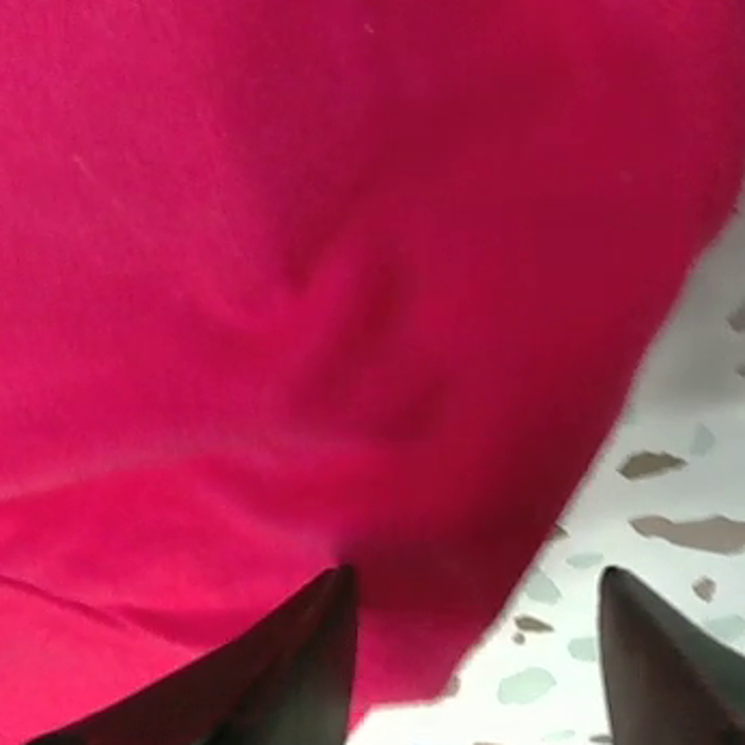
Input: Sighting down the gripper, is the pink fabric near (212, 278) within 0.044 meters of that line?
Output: No
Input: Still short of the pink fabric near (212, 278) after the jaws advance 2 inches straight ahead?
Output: No
